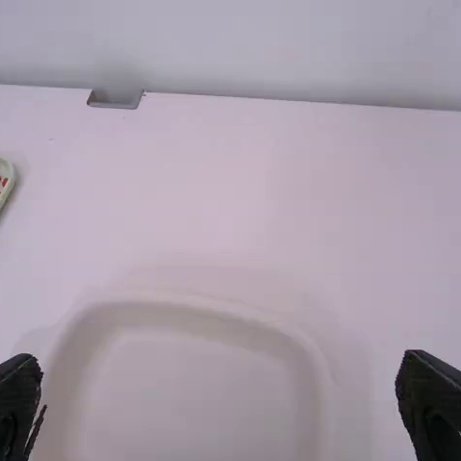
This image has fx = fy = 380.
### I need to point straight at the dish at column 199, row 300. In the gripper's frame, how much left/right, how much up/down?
Shift 0.015 m to the left and 0.089 m down.

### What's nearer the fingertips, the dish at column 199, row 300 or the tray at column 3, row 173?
I'd say the dish.

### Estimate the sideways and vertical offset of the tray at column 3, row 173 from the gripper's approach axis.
To line the gripper up with the tray at column 3, row 173 in its own frame, it should move 0.225 m to the left and 0.039 m down.

